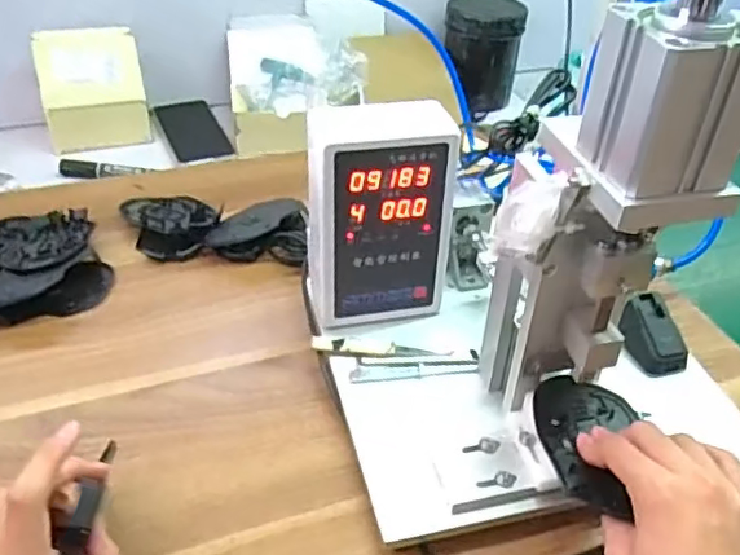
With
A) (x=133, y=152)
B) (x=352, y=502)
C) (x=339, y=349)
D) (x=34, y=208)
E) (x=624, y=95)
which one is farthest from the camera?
(x=133, y=152)

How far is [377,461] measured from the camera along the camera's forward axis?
0.510 metres

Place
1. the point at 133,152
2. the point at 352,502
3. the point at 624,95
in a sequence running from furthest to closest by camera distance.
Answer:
the point at 133,152, the point at 352,502, the point at 624,95

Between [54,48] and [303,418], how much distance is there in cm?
59.1

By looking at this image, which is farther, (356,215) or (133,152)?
(133,152)

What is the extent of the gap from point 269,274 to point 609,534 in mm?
411

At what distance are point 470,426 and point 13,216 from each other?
21.27 inches

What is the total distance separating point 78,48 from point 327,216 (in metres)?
0.519

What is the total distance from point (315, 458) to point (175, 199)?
1.234ft

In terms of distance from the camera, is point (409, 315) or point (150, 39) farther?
point (150, 39)

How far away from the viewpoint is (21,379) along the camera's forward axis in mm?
598

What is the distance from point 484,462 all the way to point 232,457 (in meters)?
0.189

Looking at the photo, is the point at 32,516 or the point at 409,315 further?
the point at 409,315

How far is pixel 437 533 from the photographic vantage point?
47.4 centimetres

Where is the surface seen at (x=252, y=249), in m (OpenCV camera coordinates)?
(-0.118, -0.029, 0.734)

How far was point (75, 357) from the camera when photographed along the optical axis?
0.619 meters

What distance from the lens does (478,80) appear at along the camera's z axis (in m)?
1.048

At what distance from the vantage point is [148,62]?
1.059 meters

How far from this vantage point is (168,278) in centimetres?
70.9

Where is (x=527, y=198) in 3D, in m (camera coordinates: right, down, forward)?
(0.092, -0.046, 0.423)

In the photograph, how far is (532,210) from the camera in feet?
1.372

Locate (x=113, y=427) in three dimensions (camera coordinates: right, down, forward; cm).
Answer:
(-19.4, 11.3, 55.0)

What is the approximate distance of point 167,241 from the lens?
28.90 inches
